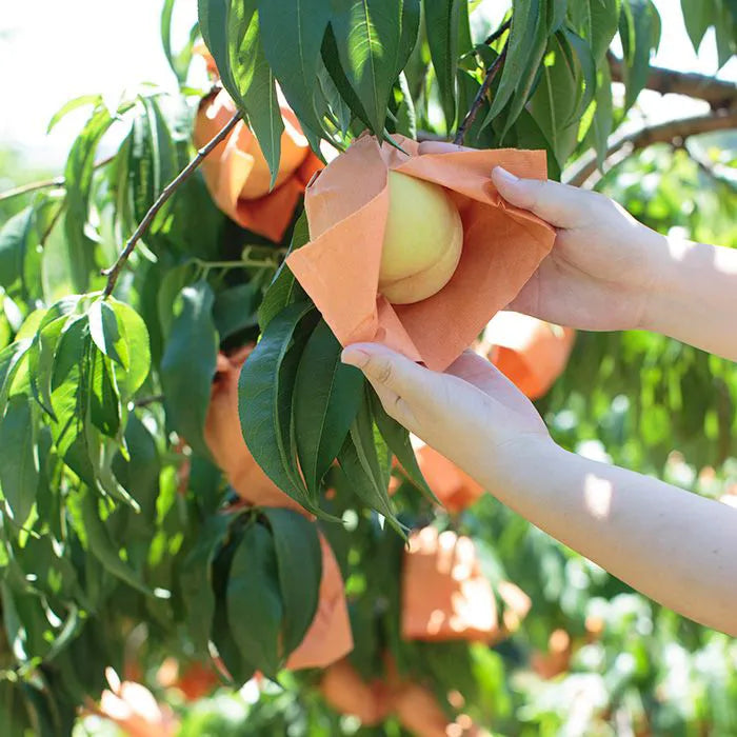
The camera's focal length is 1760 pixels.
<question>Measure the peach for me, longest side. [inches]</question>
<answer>2.8 inches.</answer>
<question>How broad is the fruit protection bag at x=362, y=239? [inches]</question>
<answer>6.1 inches.</answer>
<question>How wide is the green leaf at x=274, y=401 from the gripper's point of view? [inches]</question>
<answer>1.2 inches.</answer>
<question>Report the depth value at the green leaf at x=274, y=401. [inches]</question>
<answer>41.5 inches.</answer>
